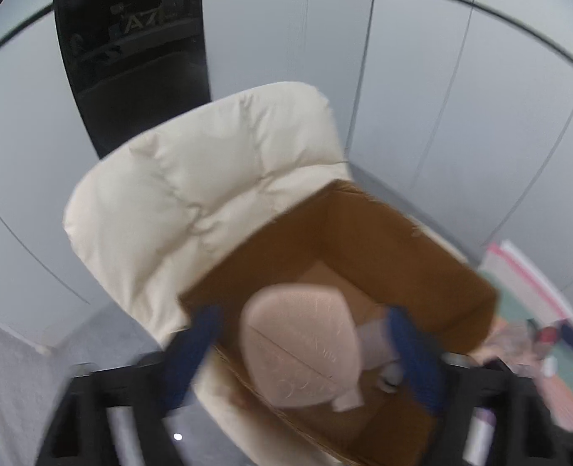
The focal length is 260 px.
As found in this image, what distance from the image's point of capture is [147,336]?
2.633ft

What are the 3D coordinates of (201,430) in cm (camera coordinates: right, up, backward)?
(-28.9, -63.0, -61.3)

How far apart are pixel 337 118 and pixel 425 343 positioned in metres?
1.24

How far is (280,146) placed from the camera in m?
0.44

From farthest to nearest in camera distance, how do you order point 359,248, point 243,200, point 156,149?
point 243,200, point 359,248, point 156,149

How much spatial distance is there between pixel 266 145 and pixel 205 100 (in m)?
0.41

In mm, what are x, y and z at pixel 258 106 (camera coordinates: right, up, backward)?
(-50, 218, -403)

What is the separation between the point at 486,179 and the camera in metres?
0.79

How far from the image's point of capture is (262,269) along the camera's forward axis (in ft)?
1.21

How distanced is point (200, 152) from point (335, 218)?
24.0 centimetres

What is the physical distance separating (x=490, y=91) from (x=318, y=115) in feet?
2.44

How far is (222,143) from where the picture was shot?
1.262ft

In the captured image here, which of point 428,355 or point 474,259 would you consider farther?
point 474,259

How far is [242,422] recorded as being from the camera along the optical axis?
9.78 inches

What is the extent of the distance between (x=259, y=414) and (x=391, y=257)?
300 millimetres

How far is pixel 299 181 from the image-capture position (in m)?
0.49

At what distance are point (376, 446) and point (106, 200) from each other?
486mm

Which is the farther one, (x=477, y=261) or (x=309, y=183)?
(x=477, y=261)

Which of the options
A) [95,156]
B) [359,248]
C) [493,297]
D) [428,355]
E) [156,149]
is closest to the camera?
[428,355]

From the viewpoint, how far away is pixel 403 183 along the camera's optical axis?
1.19 meters

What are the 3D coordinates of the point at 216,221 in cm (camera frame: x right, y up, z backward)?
(-12.1, 2.1, -43.1)

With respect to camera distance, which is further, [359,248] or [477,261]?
[477,261]

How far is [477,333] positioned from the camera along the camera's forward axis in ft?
0.80
